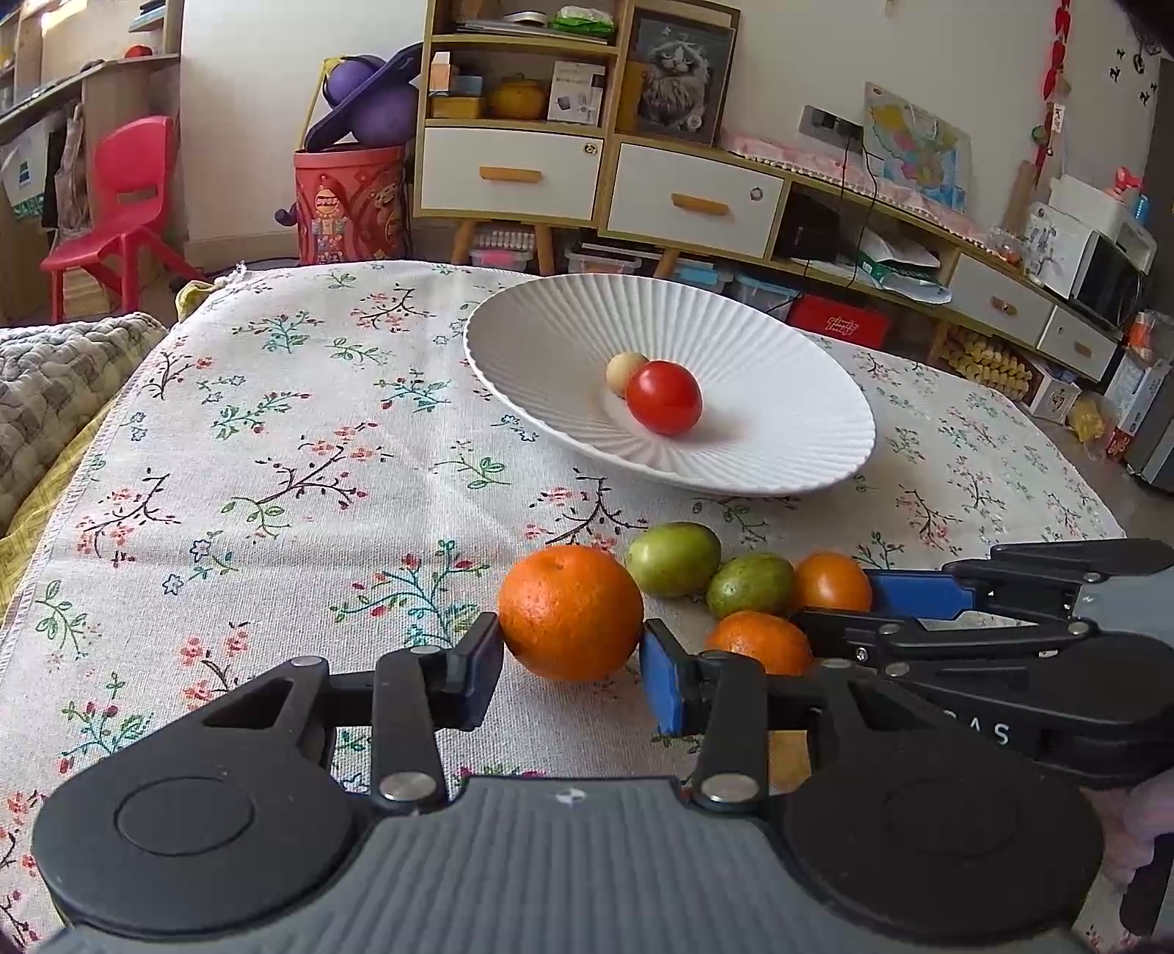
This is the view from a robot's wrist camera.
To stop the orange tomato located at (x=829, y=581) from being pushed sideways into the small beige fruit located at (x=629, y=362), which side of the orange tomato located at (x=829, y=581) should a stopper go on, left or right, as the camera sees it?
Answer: Left
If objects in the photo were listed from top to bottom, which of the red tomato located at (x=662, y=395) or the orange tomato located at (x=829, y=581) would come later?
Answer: The orange tomato
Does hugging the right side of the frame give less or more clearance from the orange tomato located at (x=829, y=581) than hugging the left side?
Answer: Less
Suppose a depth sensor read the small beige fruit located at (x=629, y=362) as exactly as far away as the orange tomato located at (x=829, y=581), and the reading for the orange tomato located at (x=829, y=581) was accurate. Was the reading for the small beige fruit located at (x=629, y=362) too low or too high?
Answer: Too low
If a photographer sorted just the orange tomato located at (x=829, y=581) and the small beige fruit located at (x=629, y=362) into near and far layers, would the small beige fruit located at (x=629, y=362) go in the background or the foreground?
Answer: The background
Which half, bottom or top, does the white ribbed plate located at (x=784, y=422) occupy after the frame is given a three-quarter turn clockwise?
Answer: Top
